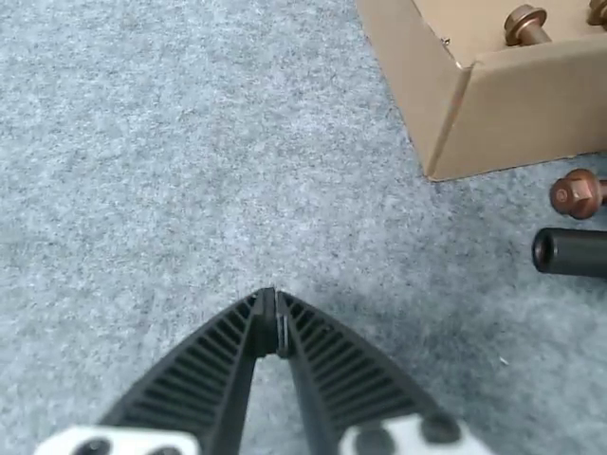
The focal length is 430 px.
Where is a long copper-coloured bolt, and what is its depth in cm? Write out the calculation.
Location: (524, 24)
Edge pixels: (505, 28), (544, 22)
Span in pixels = √((544 - 505)² + (28 - 22)²) = 39 px
Actual span ≈ 1.9 cm
Distance = focal length × actual span / span in pixels = 430 × 1.9 / 39 = 20.9 cm
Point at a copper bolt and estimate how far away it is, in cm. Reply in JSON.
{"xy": [597, 16], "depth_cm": 22.5}
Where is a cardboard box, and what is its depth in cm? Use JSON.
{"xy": [487, 106], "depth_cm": 15.6}
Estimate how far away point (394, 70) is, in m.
0.205
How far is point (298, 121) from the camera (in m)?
0.214
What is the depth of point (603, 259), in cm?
16.0
